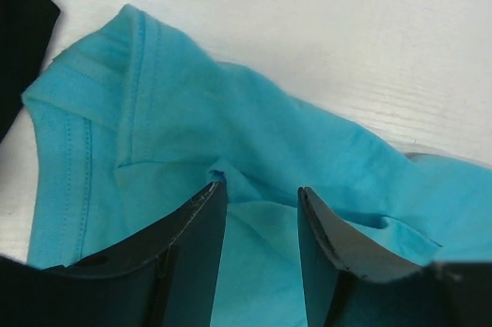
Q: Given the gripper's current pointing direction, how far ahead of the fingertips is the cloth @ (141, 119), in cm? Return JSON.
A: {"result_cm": 3.1}
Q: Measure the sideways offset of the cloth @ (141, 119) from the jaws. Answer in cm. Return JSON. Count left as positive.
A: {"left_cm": 5.3}
